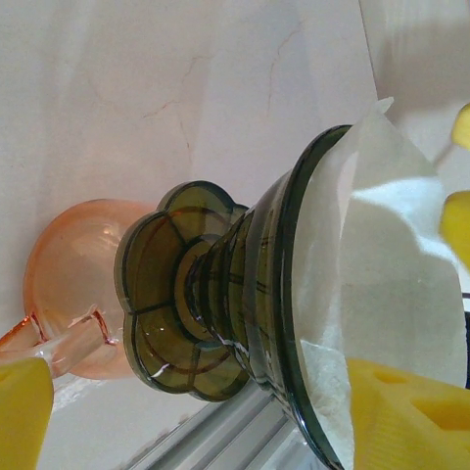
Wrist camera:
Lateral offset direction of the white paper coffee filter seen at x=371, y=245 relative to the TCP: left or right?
Compared with the jaws, the white paper coffee filter seen at x=371, y=245 is off to the right.
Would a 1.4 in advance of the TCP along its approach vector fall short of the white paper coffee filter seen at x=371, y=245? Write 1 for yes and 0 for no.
0
